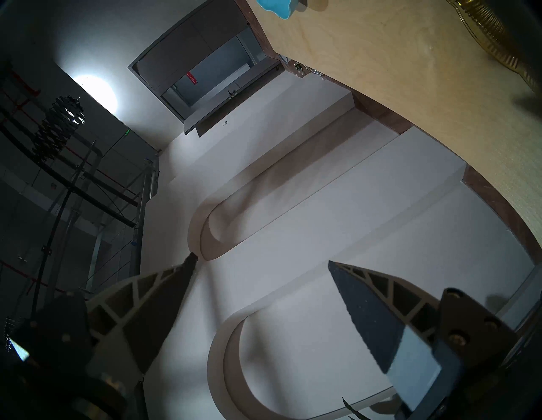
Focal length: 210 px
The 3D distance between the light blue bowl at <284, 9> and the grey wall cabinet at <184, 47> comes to 377.6 cm.
